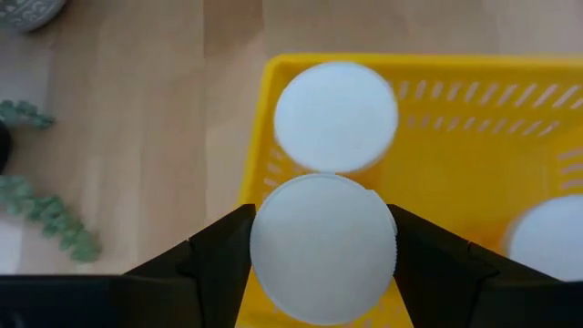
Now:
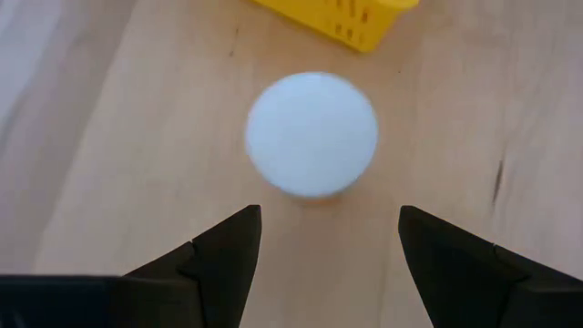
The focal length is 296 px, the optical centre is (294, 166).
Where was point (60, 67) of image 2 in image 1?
out of view
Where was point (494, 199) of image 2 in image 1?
out of view
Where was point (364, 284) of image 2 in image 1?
out of view
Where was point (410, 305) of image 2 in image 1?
out of view
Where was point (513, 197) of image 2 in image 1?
out of view
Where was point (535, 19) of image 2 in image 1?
out of view
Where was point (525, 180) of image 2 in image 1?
out of view
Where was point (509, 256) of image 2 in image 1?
on the gripper
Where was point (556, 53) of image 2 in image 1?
out of view
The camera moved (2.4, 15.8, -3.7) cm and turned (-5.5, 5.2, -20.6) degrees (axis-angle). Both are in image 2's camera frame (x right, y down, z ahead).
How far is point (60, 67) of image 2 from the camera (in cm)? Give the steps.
Same point in image 1: out of view, so can't triangulate
Depth by eye ≈ 18.3 cm
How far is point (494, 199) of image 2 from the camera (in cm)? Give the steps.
Same point in image 1: out of view, so can't triangulate
Depth by eye ≈ 15.6 cm
